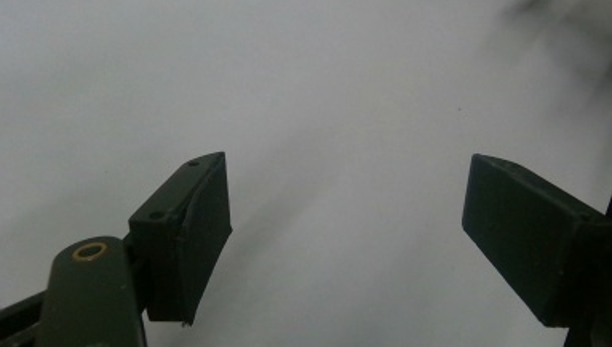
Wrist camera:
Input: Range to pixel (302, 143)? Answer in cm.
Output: Pixel (302, 143) sits about 17.1 centimeters away.
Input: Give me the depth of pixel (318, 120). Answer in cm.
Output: Roughly 17.8 centimeters from the viewpoint.
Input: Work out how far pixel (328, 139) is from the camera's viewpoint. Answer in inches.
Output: Looks like 6.9 inches.
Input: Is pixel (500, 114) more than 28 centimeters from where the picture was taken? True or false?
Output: False.
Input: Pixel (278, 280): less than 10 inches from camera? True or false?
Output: True.
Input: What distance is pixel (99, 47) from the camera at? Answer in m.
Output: Approximately 0.160 meters.
